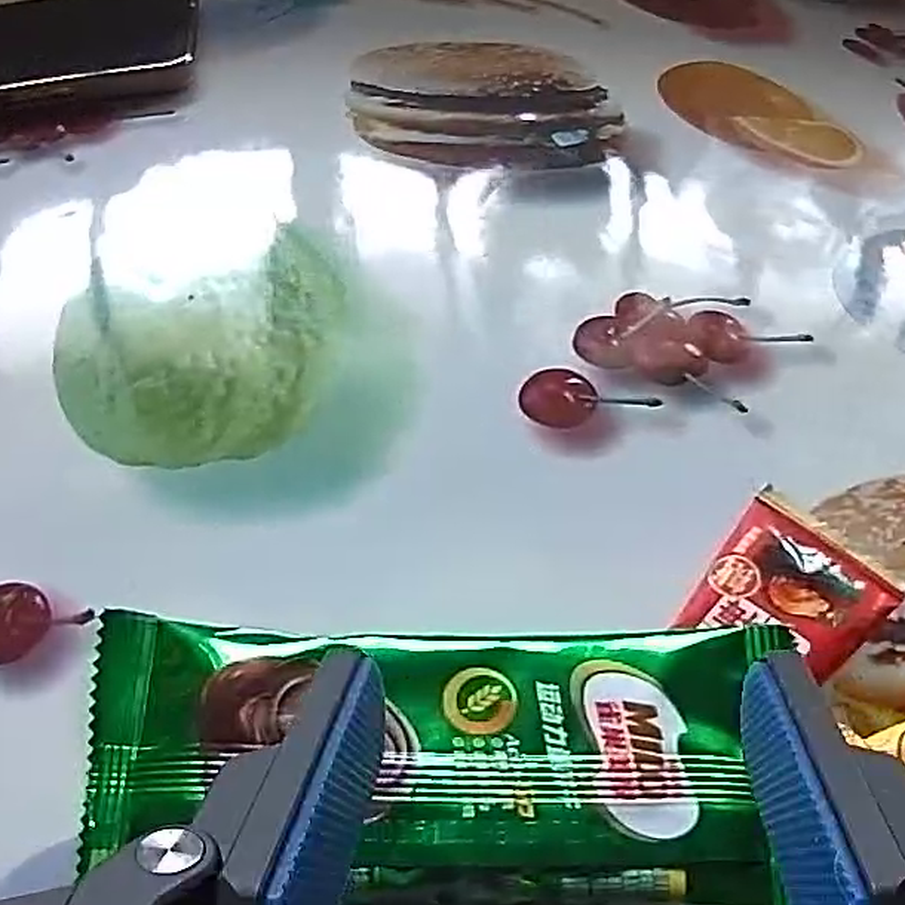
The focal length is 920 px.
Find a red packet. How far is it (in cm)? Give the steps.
Pixel: (779, 568)
Edge pixels: (717, 552), (854, 651)
Apparent size = sqrt((854 - 717)^2 + (651 - 552)^2) = 169 px
Actual size: about 3.4 cm
Distance from the camera = focal length * actual size / apparent size = 920 * 3.4 / 169 = 18.5 cm
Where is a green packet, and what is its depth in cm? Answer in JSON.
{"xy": [540, 769], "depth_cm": 14.1}
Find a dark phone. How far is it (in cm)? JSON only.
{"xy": [128, 39], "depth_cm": 26.3}
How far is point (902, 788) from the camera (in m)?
0.09
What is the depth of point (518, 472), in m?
0.20
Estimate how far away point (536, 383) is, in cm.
21.5
